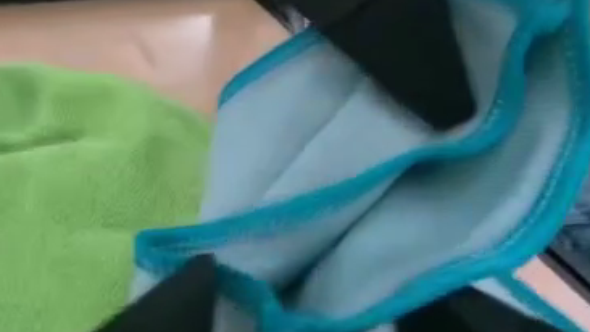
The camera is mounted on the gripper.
**Question:** which of pixel x=279, y=123 and pixel x=116, y=234 does the camera see from farther away
**Answer:** It would be pixel x=116, y=234.

**Question:** Going by depth from the camera, is pixel x=471, y=224 the nearer one relative to pixel x=182, y=132? Write 1 for yes and 0 for no.
**Answer:** 1

**Question:** Camera distance of pixel x=576, y=266?
**Answer:** About 0.27 m from the camera.

**Question:** How far off is pixel x=519, y=273 from whoever took this picture?
**Answer:** Roughly 0.26 m.

**Question:** Tell me how far into the scene pixel x=99, y=107 sits, measured from the camera.
**Answer:** It's about 0.27 m away.

